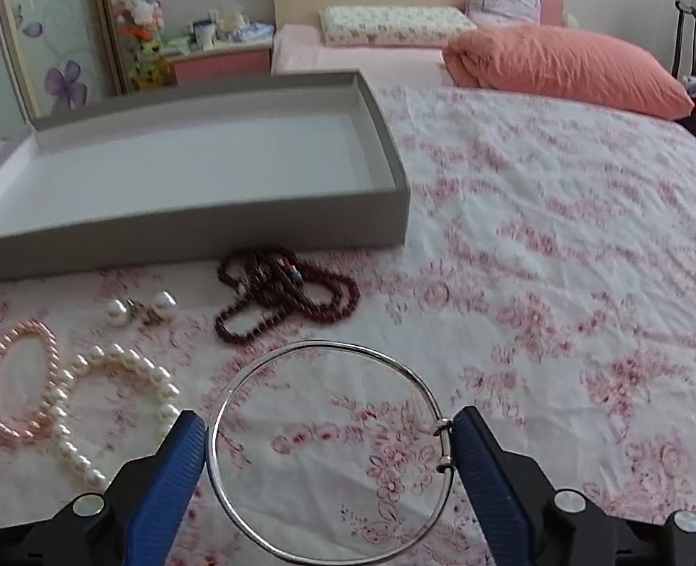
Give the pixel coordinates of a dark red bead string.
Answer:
(285, 294)

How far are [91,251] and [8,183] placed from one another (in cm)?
20.6

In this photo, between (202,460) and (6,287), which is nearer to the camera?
(202,460)

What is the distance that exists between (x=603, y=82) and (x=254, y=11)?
1667 millimetres

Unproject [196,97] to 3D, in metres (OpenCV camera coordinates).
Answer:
(-0.132, -0.166, 0.348)

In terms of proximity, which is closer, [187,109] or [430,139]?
[430,139]

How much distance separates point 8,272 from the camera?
20.5 cm

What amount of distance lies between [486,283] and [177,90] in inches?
12.16

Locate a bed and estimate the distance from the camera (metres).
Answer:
(580,241), 0.233 metres

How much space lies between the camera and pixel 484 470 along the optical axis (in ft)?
0.279

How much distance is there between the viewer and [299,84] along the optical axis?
352 millimetres

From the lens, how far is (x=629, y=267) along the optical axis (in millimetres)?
218

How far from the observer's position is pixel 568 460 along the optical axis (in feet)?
0.457

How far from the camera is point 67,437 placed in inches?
5.56

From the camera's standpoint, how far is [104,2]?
1.621m

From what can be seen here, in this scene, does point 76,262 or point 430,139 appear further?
point 430,139

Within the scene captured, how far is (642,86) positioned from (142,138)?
1260mm

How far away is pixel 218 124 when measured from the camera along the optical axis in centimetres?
34.4

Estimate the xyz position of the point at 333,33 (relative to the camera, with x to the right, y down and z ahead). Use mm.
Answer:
(-49, -1003, 1559)
